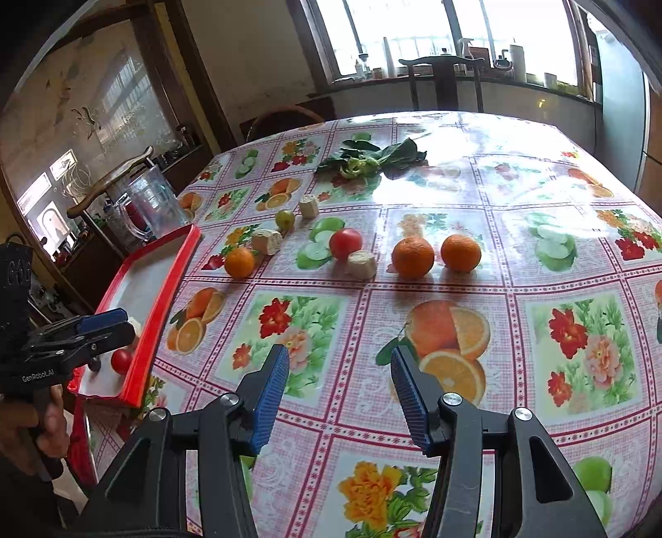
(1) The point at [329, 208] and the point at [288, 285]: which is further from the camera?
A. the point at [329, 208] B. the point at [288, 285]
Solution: A. the point at [329, 208]
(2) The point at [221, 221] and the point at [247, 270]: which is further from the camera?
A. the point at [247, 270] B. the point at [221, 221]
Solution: B. the point at [221, 221]
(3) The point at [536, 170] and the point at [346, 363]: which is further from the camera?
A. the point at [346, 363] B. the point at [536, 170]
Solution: B. the point at [536, 170]
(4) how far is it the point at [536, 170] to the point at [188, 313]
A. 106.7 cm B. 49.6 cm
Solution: B. 49.6 cm
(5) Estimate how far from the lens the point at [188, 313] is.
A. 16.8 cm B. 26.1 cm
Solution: B. 26.1 cm
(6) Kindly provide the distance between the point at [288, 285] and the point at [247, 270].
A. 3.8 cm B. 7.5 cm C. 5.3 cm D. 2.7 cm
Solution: C. 5.3 cm
